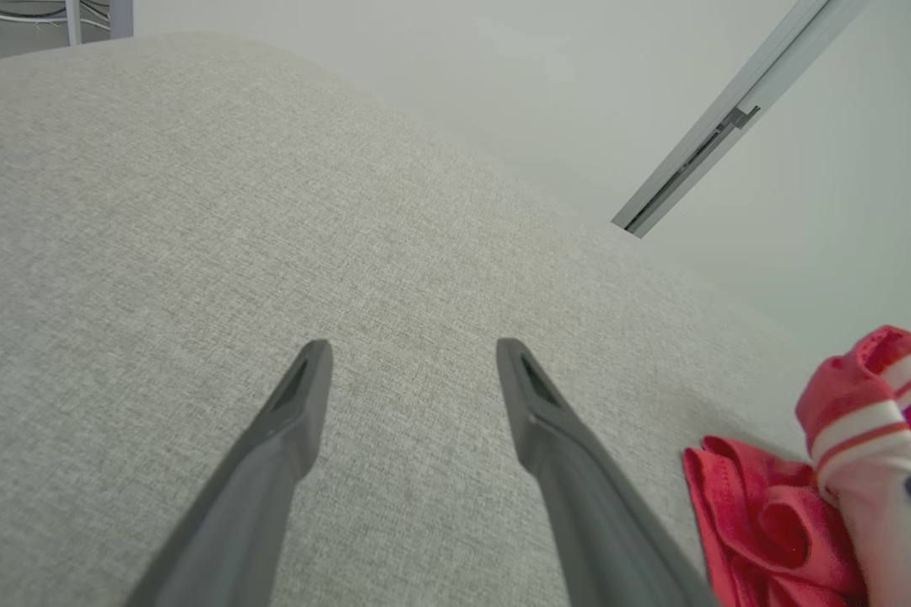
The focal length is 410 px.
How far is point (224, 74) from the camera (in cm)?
29.1
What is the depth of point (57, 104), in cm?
20.3
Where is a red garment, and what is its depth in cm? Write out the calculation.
Pixel: (774, 534)
Opposite edges: (701, 540), (835, 509)
Size in the image = sqrt((835 - 701)**2 + (540 - 509)**2) = 138 px
Real size ~ 5.5 cm
Depth = focal length * real size / size in the image = 410 * 5.5 / 138 = 16.3 cm
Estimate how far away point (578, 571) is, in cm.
6.2
